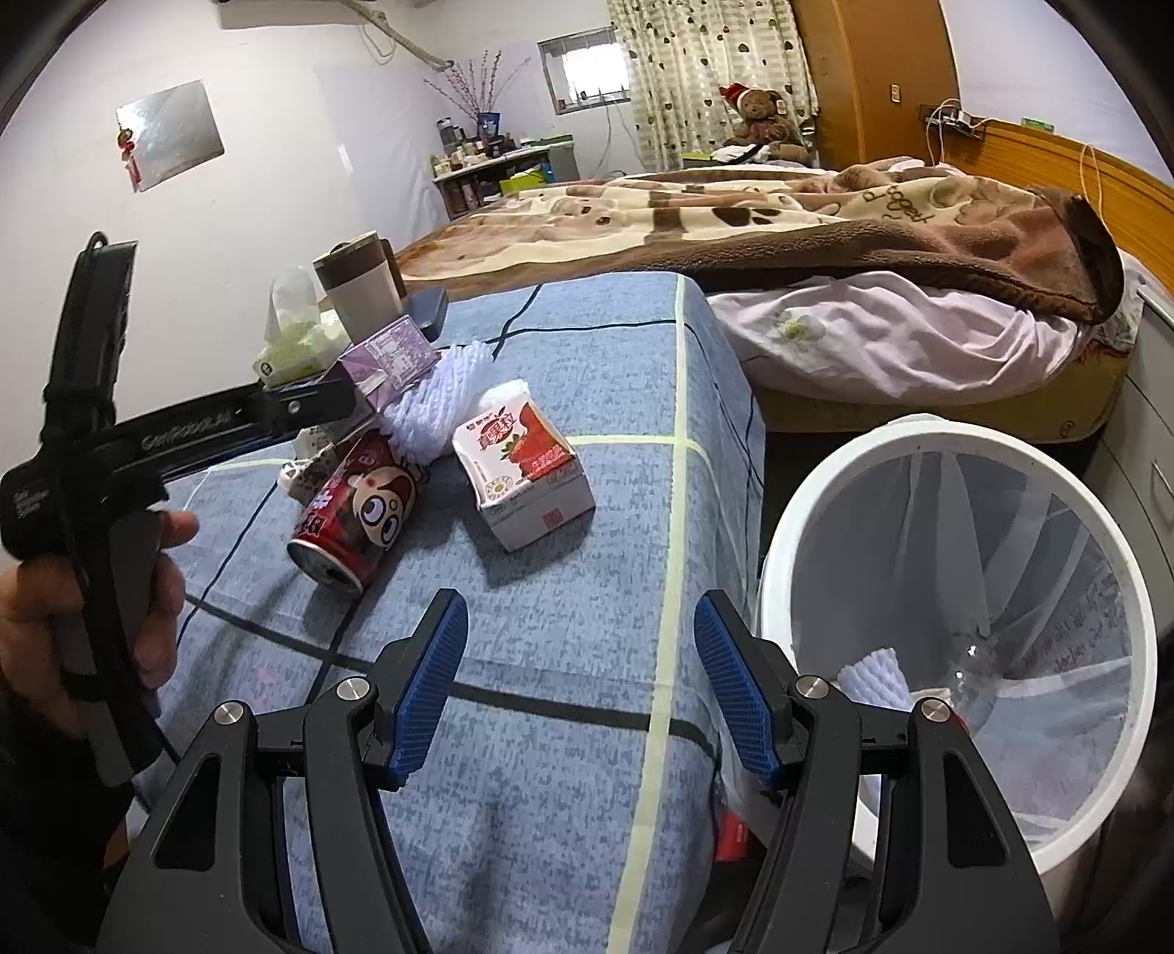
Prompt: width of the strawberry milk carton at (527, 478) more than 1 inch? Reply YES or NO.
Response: YES

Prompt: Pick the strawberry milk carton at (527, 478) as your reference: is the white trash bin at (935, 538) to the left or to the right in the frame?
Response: right

